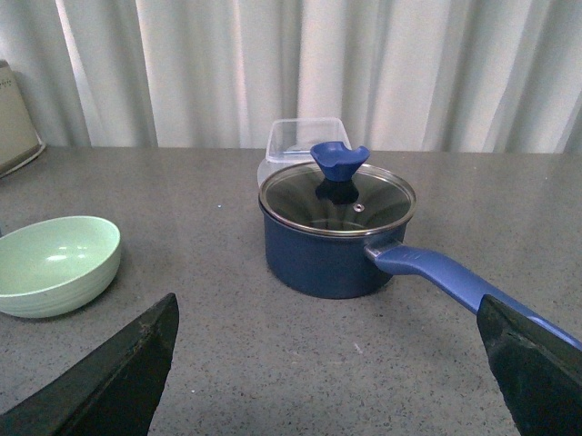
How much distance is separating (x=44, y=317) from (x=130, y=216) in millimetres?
213

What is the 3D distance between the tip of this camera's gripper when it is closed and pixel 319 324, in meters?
0.258

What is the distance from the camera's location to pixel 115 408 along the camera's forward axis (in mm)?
71

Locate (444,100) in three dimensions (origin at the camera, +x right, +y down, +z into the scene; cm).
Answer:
(30.3, -24.3, 71.4)

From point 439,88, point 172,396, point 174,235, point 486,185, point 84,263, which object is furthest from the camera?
point 439,88

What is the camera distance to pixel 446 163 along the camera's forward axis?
70.0 cm

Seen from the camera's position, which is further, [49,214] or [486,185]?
[486,185]

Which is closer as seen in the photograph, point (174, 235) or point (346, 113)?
point (174, 235)

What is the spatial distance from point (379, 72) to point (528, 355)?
0.705 meters

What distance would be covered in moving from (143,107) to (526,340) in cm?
82.3

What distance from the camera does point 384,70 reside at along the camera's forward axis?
27.08 inches

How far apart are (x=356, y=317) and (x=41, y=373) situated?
28.0cm

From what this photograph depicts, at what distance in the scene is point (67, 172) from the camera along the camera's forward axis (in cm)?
67.2

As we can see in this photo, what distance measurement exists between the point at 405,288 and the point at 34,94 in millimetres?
789

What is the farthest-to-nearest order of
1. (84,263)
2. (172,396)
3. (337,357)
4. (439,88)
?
1. (439,88)
2. (84,263)
3. (337,357)
4. (172,396)

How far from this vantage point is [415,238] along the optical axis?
1.562 feet

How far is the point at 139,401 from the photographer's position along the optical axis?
3.15 inches

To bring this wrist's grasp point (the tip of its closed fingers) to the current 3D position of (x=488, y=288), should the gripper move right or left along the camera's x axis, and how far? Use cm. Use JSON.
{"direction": "right", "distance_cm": 12.6}

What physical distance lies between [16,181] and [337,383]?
661mm

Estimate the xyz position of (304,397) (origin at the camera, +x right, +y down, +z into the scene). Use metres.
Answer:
(0.010, 0.137, 0.282)

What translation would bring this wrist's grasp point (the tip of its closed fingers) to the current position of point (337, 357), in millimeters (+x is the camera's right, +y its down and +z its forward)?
(32, 95, 213)

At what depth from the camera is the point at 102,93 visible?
71.1 cm

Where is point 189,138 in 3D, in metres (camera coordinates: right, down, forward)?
(-0.218, -0.181, 0.775)

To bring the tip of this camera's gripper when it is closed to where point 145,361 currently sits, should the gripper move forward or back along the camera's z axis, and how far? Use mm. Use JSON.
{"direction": "back", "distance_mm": 19}

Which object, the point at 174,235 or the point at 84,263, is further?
the point at 174,235

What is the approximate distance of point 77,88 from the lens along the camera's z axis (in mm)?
712

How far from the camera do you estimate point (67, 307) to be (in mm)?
336
